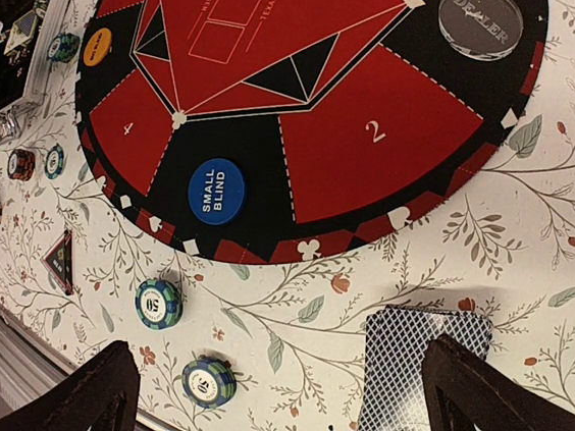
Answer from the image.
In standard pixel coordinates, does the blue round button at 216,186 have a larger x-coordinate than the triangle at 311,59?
no
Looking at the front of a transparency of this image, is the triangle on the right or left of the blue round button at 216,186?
right
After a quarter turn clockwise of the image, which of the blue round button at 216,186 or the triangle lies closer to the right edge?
the triangle
